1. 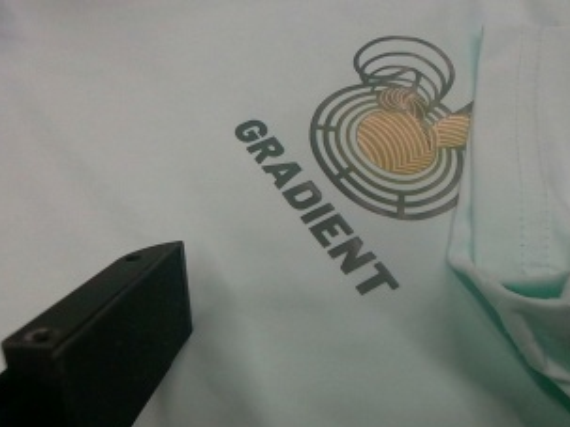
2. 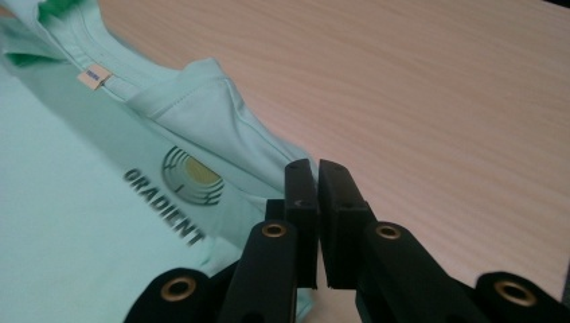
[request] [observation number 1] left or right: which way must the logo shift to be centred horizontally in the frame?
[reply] left
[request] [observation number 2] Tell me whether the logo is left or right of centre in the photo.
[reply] left
